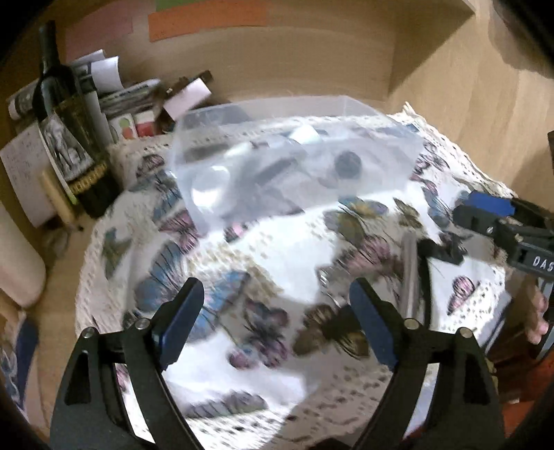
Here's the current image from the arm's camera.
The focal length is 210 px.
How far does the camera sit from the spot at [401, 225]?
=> 20 cm
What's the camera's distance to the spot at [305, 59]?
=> 33 cm
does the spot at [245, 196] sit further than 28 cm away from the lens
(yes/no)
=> No
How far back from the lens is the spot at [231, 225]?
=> 20 cm
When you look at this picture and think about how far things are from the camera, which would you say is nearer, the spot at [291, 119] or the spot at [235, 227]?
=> The spot at [235, 227]
